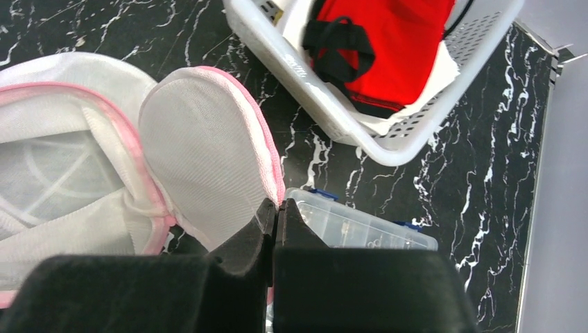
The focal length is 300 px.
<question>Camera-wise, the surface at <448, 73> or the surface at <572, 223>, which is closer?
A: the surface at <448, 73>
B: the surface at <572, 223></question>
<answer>A: the surface at <448, 73></answer>
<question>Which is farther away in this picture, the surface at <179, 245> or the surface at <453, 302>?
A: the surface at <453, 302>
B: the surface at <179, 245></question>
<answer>B: the surface at <179, 245></answer>
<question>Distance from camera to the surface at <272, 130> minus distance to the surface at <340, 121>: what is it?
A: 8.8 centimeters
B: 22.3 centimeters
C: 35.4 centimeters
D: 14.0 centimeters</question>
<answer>A: 8.8 centimeters</answer>
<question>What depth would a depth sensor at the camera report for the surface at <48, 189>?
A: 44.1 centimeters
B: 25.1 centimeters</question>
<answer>B: 25.1 centimeters</answer>
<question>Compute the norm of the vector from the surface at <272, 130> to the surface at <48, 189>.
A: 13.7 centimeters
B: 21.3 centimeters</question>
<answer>B: 21.3 centimeters</answer>
